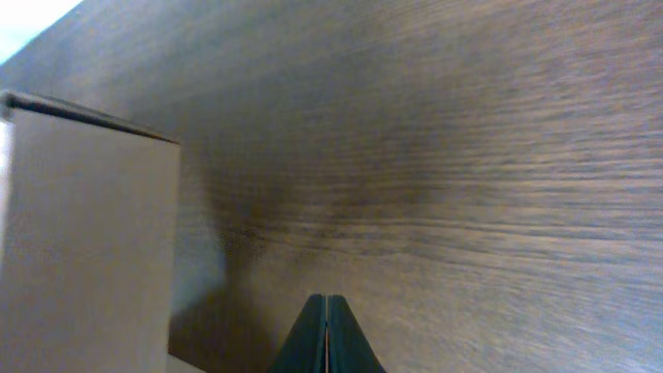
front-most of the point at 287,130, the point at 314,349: the point at 314,349
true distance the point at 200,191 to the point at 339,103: 13 cm
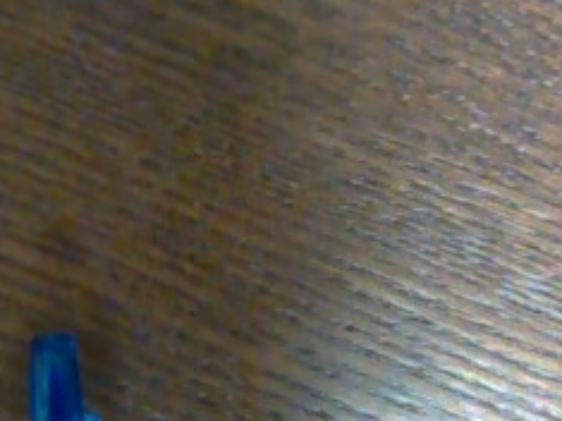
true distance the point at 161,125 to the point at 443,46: 3 cm
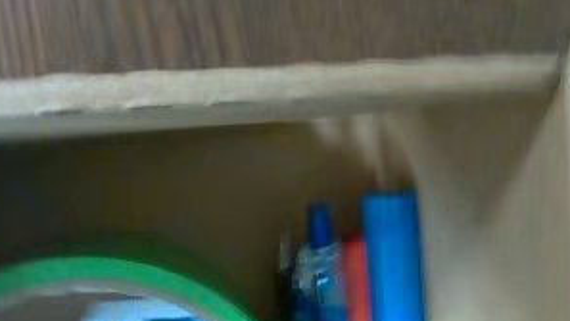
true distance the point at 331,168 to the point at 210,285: 6 cm
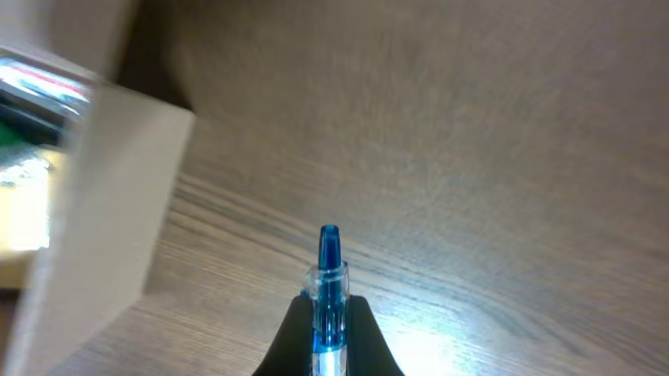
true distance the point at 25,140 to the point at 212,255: 13 cm
